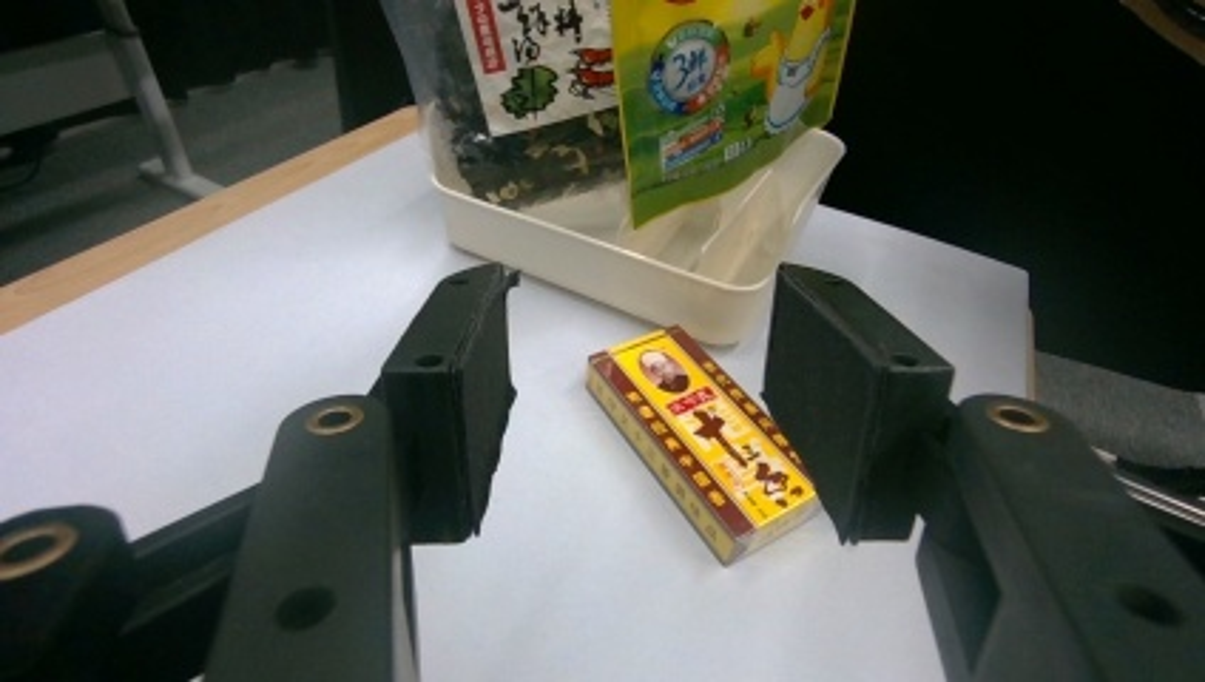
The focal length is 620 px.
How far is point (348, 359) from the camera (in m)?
0.334
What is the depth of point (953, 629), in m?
0.071
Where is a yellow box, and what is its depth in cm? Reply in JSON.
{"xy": [717, 453], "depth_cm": 28.0}
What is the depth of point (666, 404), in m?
0.299
